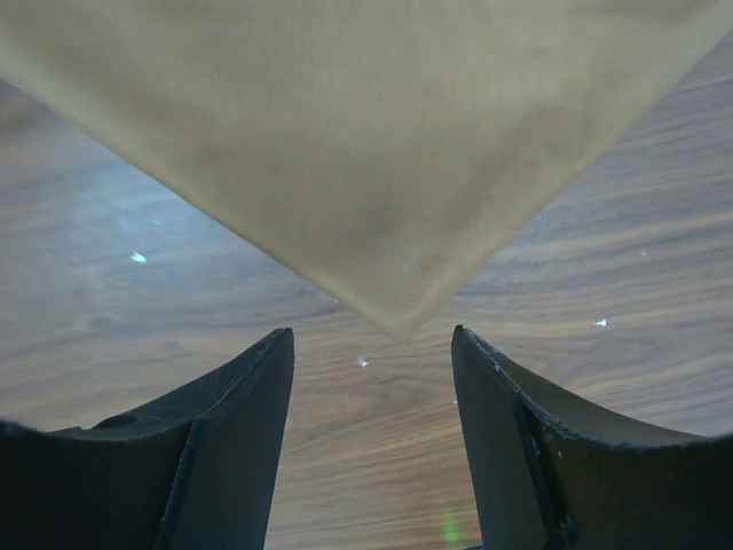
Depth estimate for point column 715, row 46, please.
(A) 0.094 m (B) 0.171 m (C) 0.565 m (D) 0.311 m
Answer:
B
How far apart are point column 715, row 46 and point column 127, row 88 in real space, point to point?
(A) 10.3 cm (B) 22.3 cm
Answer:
B
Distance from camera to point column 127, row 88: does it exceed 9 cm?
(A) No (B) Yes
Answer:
B
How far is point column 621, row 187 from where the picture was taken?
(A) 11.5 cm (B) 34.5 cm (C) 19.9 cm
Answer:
C
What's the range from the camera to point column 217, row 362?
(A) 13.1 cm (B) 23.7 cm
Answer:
B
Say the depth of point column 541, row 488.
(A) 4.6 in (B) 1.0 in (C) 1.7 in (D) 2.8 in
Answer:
D
